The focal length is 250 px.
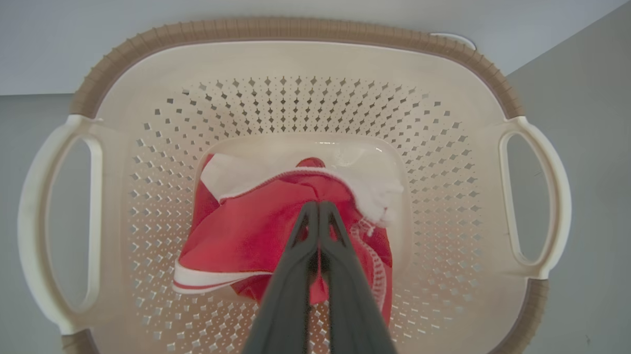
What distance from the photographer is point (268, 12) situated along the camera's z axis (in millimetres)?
180

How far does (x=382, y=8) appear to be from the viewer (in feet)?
0.597

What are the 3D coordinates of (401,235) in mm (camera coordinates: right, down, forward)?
(78, 54, 227)

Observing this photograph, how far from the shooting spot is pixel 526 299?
127mm

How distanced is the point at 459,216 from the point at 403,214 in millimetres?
57

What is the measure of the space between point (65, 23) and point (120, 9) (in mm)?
45

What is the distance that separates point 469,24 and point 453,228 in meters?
0.167

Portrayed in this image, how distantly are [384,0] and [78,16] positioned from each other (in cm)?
20.7

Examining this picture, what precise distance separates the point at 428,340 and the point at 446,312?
0.073 feet

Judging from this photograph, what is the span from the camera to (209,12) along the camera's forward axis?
0.174 metres

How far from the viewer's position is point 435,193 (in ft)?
0.655

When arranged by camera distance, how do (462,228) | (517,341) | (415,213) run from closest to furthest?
(517,341), (462,228), (415,213)

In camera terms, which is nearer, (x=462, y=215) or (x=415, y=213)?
(x=462, y=215)

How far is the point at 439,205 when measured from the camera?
196mm

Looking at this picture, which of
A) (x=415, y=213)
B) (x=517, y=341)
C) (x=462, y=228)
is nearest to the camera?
(x=517, y=341)

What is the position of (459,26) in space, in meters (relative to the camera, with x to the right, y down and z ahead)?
(0.119, -0.124, 0.205)

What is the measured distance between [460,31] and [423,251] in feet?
0.618

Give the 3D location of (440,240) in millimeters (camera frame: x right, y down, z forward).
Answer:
(97, 50, 192)

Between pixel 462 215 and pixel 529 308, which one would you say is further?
pixel 462 215

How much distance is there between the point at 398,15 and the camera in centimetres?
19.0

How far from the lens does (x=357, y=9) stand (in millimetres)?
182

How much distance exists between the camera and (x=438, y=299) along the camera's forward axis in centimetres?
17.8
